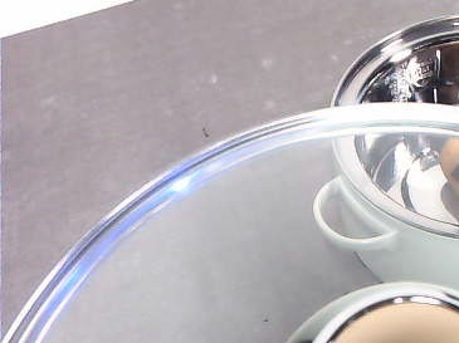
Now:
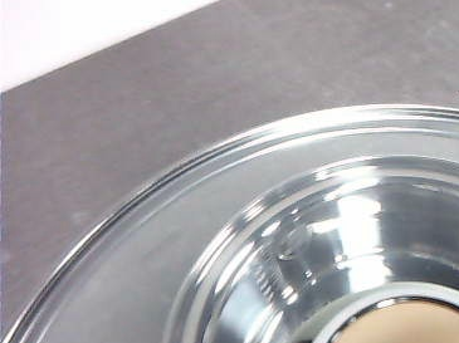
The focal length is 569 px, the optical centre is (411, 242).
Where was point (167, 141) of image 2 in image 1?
[334, 22]
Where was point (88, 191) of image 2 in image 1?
[273, 47]
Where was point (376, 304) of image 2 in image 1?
moved
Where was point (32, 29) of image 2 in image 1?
out of view
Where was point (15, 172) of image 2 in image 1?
[223, 28]
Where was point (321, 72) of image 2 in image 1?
out of view
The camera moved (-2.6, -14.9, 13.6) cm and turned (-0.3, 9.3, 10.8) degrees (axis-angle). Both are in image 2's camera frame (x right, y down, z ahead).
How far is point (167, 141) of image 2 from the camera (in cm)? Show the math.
Same point in image 1: (334, 22)
Lens distortion: small
Without the rotation = (334, 22) rotated by (0.3, -9.3, -10.8) degrees = (194, 37)
Shift in y = 37 - 141 = -104 px
Pixels from centre = 37 - 242 = -205 px
Depth = (focal length · move down - pixels from centre · move ahead) / shift = (569 · (-14.9) - (-205) · 13.6) / (-104) = (-8478.1 - (-2788)) / (-104) = -5690.1 / (-104) = 54.7 cm
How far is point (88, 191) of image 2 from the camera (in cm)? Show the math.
Same point in image 1: (273, 47)
Lens distortion: small
Without the rotation = (273, 47) rotated by (0.3, -9.3, -10.8) degrees = (133, 72)
Shift in y = 72 - 191 = -119 px
Pixels from centre = 72 - 242 = -170 px
Depth = (focal length · move down - pixels from centre · move ahead) / shift = (569 · (-14.9) - (-170) · 13.6) / (-119) = (-8478.1 - (-2312)) / (-119) = -6166.1 / (-119) = 51.8 cm
